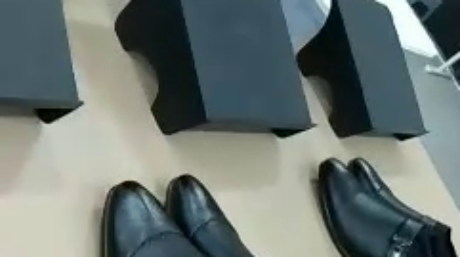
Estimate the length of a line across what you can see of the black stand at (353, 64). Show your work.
Actual span: about 22.3 cm
Opposite edges: (332, 1), (376, 133)
Apparent span = sqrt((376 - 332)^2 + (133 - 1)^2) = 139 px
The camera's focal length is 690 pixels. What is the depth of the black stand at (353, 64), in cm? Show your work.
Distance from the camera = focal length * actual span / apparent span = 690 * 22.3 / 139 = 110.7 cm
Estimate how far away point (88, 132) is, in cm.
66.1
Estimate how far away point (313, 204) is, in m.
0.896
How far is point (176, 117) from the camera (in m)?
0.737
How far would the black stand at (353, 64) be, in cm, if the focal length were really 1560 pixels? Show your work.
Distance from the camera = focal length * actual span / apparent span = 1560 * 22.3 / 139 = 250.3 cm
